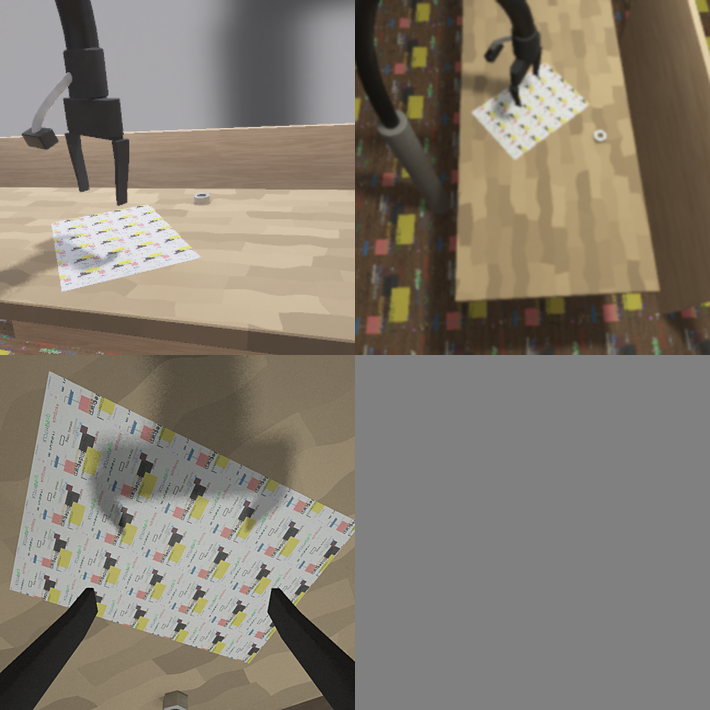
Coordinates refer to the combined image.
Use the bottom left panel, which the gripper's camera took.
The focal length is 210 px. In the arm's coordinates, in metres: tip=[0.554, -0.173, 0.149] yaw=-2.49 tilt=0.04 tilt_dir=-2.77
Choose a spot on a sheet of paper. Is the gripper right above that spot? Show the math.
Sheet of paper: pixel (163, 528)
Spot straight below the gripper: (178, 545)
Offset right in the picture ≈ -0.015 m
Offset up in the picture ≈ 0.019 m
Picture right, in the arm's axes = (cos(yaw), sin(yaw)) = (cos(-2.49), sin(-2.49)) = (-0.795, -0.606)
Picture up, in the arm's axes = (-sin(yaw), cos(yaw)) = (0.606, -0.795)
Move = offset right * picture right + offset up * picture up = -0.015 * (-0.795, -0.606) + 0.019 * (0.606, -0.795) = (0.023, -0.006) m
New position = tip + move = (0.554, -0.173) + (0.023, -0.006) = (0.577, -0.179) m
Length of the move = sqrt(0.023^2 + (-0.006)^2) = 0.024 m
Lined up (within 0.02 m)? 0.024 >= 0.02, so no
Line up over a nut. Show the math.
Nut: pixel (175, 702)
Spot straight below the gripper: (178, 545)
Offset right in the picture ≈ -0.007 m
Offset up in the picture ≈ -0.224 m
Picture right, in the arm's axes = (cos(yaw), sin(yaw)) = (cos(-2.49), sin(-2.49)) = (-0.795, -0.606)
Picture up, in the arm's axes = (-sin(yaw), cos(yaw)) = (0.606, -0.795)
Move = offset right * picture right + offset up * picture up = -0.007 * (-0.795, -0.606) + (-0.224) * (0.606, -0.795) = (-0.130, 0.182) m
New position = tip + move = (0.554, -0.173) + (-0.130, 0.182) = (0.424, 0.009) m
Length of the move = sqrt((-0.130)^2 + 0.182^2) = 0.224 m
Lined up to begin with (within 0.02 m)? 0.224 >= 0.02, so no
